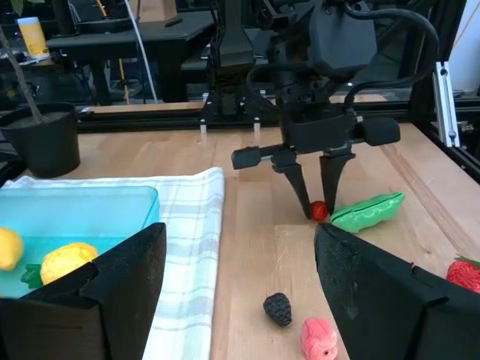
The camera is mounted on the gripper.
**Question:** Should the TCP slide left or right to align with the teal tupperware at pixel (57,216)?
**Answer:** left

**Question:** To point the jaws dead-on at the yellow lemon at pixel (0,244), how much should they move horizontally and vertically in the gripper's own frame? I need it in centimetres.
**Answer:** 23.5cm left / 12.0cm down

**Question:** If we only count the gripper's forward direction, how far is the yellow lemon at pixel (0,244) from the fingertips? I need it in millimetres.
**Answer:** 198mm

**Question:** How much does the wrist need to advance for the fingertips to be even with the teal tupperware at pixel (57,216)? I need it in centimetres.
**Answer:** 25.4cm

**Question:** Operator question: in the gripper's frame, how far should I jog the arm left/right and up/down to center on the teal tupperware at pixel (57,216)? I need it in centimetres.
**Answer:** 19.8cm left / 11.4cm down

